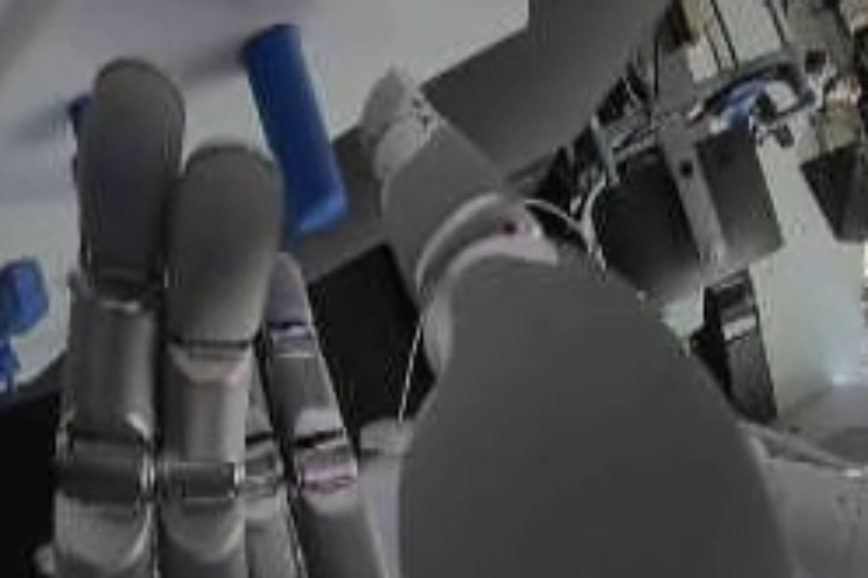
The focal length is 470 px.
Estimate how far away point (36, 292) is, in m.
0.140
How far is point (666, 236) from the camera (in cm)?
112.3
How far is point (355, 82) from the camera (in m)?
0.174
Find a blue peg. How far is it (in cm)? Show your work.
Pixel: (292, 117)
Opposite edges: (264, 138), (325, 121)
Size in the image = √((325 - 264)² + (138 - 121)²) = 63 px
Actual size ≈ 1.6 cm
Distance from the camera = focal length · actual size / size in the image = 470 · 1.6 / 63 = 11.9 cm
